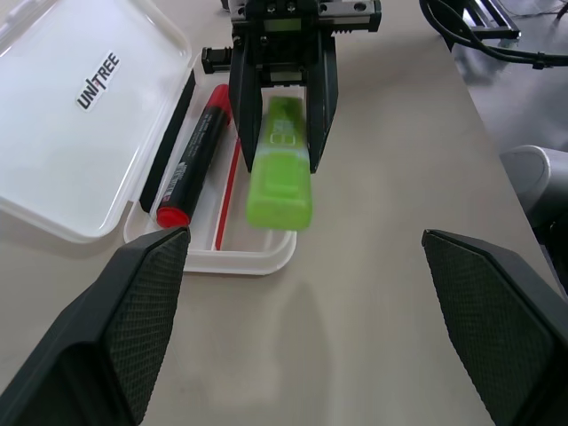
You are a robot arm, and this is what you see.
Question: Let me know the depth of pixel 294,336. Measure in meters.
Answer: 0.159 meters

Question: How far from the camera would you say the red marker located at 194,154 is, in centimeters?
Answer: 21.1 centimeters

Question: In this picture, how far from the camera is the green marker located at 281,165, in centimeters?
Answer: 15.4 centimeters

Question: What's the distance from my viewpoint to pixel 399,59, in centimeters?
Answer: 29.1 centimeters

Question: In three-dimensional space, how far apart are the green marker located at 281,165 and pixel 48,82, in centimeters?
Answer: 13.4 centimeters

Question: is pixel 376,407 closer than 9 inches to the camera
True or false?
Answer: true

